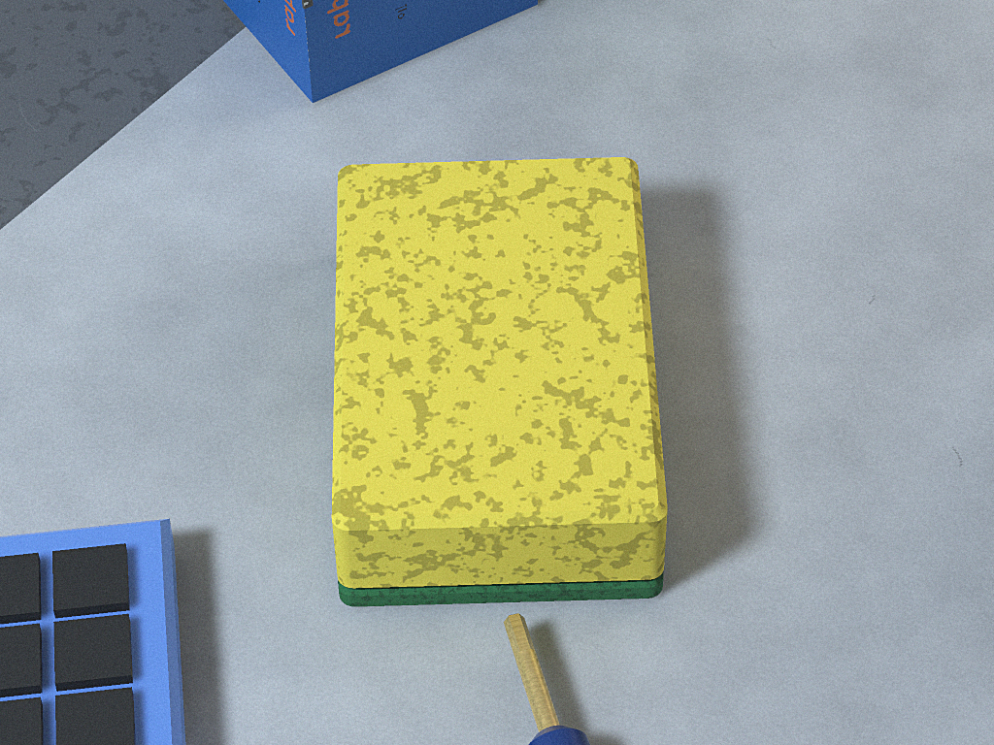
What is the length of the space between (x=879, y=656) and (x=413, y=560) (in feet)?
0.341

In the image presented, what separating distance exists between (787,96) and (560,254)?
10.9cm

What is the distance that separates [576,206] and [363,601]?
11.0cm

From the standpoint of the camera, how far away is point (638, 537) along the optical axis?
57.7 cm

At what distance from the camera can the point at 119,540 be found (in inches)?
23.22

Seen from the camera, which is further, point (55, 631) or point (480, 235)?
point (480, 235)

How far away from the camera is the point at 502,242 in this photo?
24.59 inches

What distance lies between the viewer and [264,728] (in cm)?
57.4

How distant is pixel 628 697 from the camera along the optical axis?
0.578m

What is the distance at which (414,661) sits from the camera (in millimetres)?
585

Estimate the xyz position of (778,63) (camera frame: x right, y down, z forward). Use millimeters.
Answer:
(74, -82, 708)

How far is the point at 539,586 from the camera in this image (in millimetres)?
590

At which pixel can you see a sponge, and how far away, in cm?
(495,385), 59.6 cm

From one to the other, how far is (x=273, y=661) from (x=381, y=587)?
28 mm

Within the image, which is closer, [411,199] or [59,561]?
[59,561]

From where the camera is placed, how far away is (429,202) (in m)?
0.633

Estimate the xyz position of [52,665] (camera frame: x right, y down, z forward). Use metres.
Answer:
(-0.094, 0.062, 0.568)
